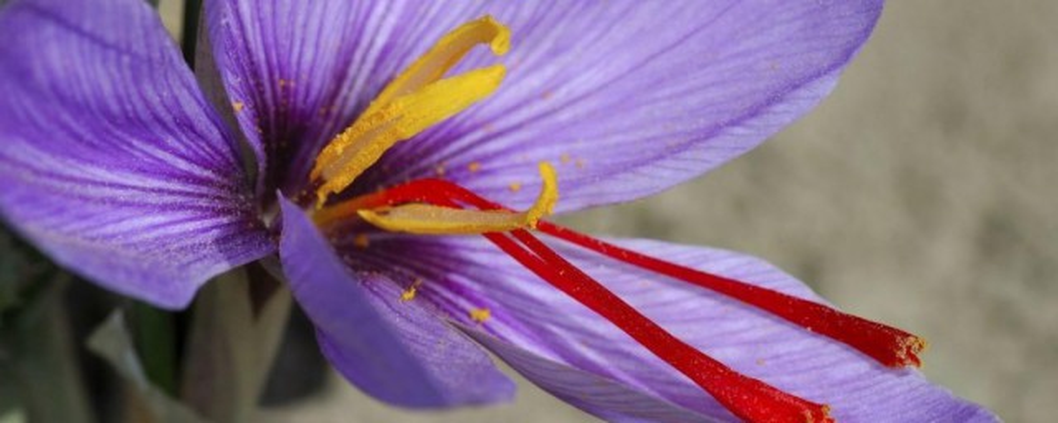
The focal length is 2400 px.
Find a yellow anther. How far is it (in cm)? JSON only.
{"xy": [467, 217], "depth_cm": 13.7}
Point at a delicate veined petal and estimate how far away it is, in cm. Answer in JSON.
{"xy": [382, 329], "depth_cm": 11.6}
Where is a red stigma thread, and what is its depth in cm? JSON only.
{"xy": [744, 293], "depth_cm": 13.9}
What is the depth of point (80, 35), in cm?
11.9
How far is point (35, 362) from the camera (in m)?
0.159
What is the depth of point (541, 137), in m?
0.149
